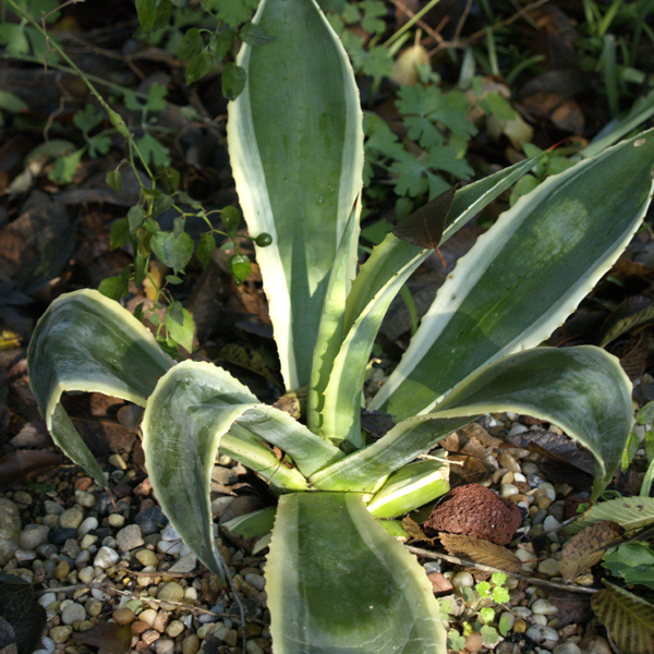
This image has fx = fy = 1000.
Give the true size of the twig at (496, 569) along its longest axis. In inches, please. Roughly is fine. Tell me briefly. Probably 6 inches.
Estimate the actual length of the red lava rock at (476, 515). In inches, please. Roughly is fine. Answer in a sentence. It comes to about 3 inches.
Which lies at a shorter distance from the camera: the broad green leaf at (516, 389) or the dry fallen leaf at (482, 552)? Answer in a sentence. The nearer one is the broad green leaf.
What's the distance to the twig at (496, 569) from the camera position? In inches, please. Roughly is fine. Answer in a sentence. Its depth is about 33 inches.
